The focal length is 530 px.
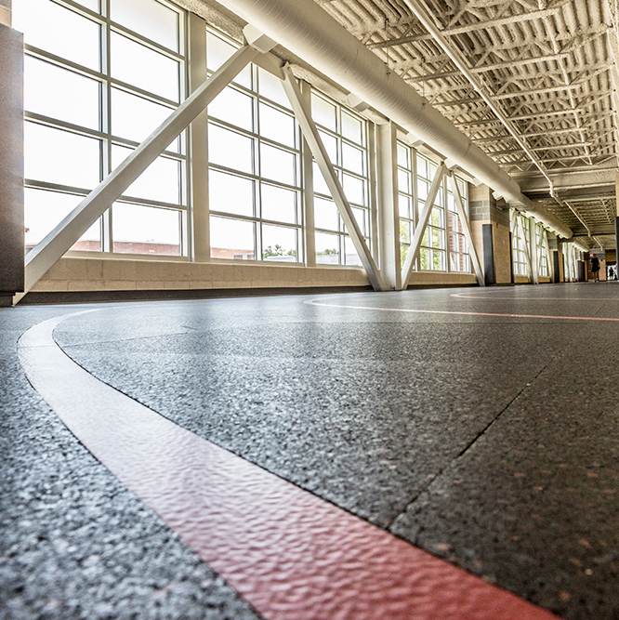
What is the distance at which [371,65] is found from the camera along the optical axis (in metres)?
12.5

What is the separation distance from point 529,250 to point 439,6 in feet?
104

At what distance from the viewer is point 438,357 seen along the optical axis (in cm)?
207

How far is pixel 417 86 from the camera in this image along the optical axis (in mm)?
18203

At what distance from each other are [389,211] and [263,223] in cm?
691

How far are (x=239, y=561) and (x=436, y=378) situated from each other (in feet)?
3.89

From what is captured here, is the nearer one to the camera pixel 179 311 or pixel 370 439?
pixel 370 439

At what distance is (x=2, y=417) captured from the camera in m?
1.18

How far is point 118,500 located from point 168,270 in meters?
11.9

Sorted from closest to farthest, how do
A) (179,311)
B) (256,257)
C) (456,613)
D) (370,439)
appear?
(456,613) < (370,439) < (179,311) < (256,257)

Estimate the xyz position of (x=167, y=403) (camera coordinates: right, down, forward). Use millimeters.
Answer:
(-347, 230, 1304)

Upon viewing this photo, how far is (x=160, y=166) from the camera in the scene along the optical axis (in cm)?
1248

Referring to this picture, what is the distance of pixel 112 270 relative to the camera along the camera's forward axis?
11.1 meters

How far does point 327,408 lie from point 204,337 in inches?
74.5

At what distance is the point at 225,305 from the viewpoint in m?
7.88

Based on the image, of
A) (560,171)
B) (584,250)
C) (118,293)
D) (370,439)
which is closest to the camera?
(370,439)

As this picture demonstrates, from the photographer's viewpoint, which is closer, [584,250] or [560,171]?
[560,171]

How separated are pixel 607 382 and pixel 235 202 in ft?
45.2

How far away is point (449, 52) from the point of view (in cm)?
1322

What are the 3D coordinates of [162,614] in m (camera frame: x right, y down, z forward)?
(-0.12, 0.25, 0.43)

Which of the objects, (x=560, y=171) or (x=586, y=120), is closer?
(x=586, y=120)

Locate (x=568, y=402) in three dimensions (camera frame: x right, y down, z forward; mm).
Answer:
(604, 215, 1242)

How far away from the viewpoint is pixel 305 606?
1.44ft
